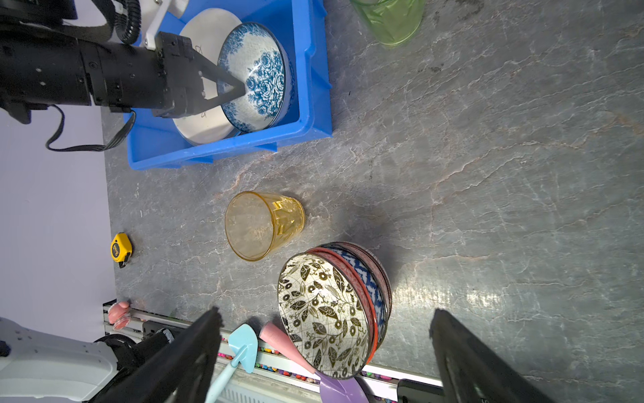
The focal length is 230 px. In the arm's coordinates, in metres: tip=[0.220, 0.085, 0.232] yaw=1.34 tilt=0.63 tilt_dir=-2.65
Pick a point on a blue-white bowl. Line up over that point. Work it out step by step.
Blue-white bowl: pixel (253, 57)
Where the gripper would land: (396, 233)
Gap right in the picture ≈ -0.178 m
Gap up in the picture ≈ 0.222 m
Picture right, in the arm's axes = (cos(yaw), sin(yaw)) = (cos(1.34), sin(1.34)) = (0.229, 0.973)
Picture up, in the arm's axes = (-sin(yaw), cos(yaw)) = (-0.973, 0.229)
Move = gap right × picture right + gap up × picture up = -0.178 × (0.229, 0.973) + 0.222 × (-0.973, 0.229) = (-0.257, -0.122) m
New position = tip + move = (0.220, 0.085) + (-0.257, -0.122) = (-0.037, -0.037) m
Length of the move = √((-0.257)² + (-0.122)²) = 0.284 m
Lined up before the move (within 0.02 m)? 0.284 ≥ 0.02, so no
